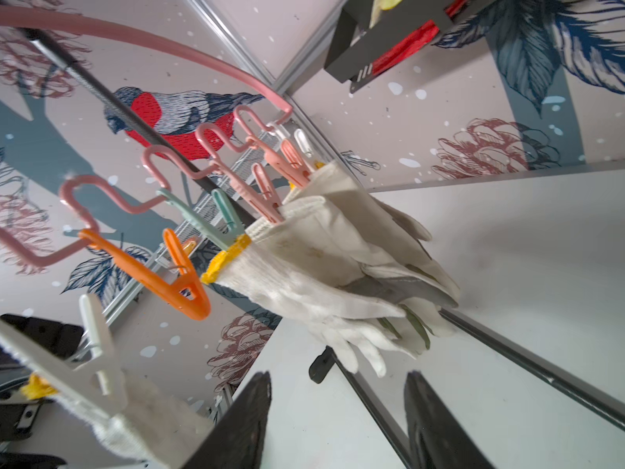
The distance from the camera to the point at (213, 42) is 74.6 centimeters.
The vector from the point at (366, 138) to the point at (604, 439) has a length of 70.8 centimeters.
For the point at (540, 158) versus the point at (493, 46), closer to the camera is the point at (493, 46).
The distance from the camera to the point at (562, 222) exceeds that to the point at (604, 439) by 13.9 centimeters.
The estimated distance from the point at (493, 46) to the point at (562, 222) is 28.7 centimeters.
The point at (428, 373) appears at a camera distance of 39.7 centimeters.
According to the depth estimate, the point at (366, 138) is 76.6 centimeters from the camera.
